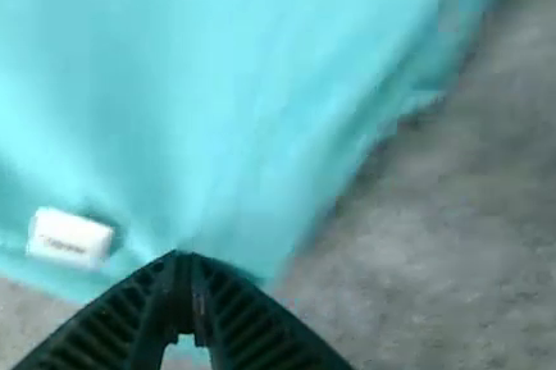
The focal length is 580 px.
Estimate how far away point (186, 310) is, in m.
0.126
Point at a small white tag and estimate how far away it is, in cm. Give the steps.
Location: (68, 236)
Edges: (28, 227), (115, 249)
Apparent size = √((115 − 28)² + (249 − 227)²) = 90 px
Physical size ≈ 2.6 cm
Depth = focal length × physical size ÷ apparent size = 580 × 2.6 ÷ 90 = 16.8 cm
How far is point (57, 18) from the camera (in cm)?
12.5
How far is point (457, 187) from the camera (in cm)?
12.7
